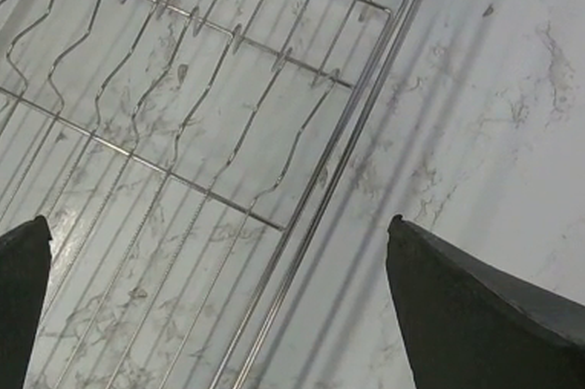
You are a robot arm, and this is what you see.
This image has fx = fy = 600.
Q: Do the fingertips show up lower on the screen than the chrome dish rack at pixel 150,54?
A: yes
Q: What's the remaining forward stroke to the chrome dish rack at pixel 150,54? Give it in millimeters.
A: 269 mm
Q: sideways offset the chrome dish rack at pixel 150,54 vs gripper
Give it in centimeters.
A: 5.1 cm to the left
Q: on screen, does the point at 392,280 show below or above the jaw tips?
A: below
